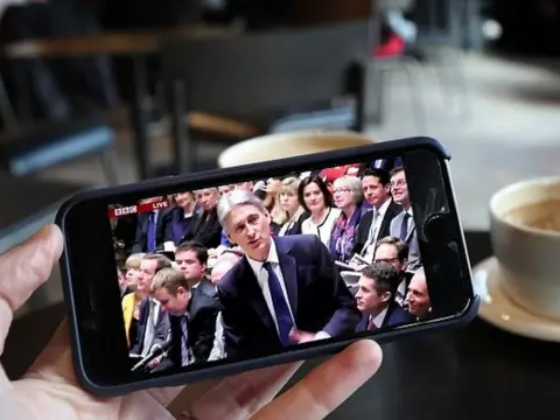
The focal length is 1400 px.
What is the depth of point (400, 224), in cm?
49.2
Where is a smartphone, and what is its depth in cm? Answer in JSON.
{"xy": [263, 264], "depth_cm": 48.4}
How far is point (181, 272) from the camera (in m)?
0.48
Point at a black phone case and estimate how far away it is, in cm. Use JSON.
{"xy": [261, 361], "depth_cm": 47.2}
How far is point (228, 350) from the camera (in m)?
0.48
